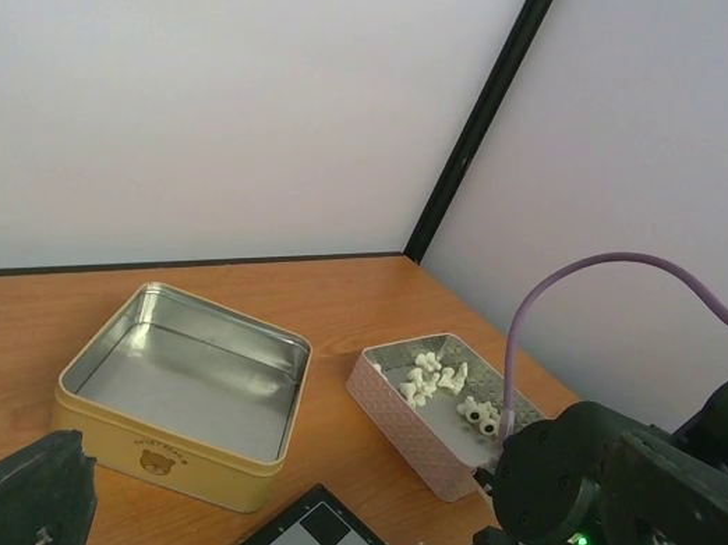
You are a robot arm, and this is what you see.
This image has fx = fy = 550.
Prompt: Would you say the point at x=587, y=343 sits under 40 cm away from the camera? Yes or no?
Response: No

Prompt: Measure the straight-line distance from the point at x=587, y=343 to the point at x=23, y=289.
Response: 77 cm

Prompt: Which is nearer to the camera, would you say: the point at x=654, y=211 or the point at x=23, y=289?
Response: The point at x=23, y=289

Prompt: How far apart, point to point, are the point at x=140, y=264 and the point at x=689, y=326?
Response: 74 cm

